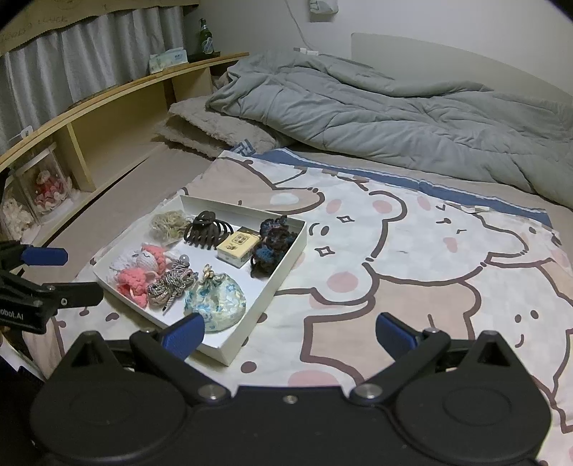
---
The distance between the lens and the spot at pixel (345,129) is 29.3 inches.
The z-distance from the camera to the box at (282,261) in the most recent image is 15.5 inches.
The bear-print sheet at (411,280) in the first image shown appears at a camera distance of 15.8 inches.
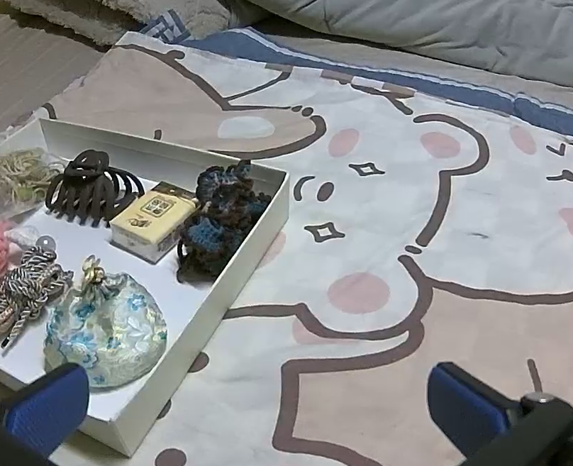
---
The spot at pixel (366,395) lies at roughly 13.5 inches from the camera.
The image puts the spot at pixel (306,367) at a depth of 14.2 inches.
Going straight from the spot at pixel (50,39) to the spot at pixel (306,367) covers 30.4 inches.
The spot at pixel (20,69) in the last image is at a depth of 29.9 inches.
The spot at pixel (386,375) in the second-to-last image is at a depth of 2.4 inches.
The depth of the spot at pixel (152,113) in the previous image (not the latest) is 40.5 inches.
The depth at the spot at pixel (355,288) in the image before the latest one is 15.7 inches.
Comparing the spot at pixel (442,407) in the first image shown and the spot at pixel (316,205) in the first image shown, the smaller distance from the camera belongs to the spot at pixel (442,407) in the first image shown.
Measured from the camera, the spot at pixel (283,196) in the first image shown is 23.9 inches away.
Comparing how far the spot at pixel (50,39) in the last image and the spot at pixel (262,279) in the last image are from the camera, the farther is the spot at pixel (50,39) in the last image.
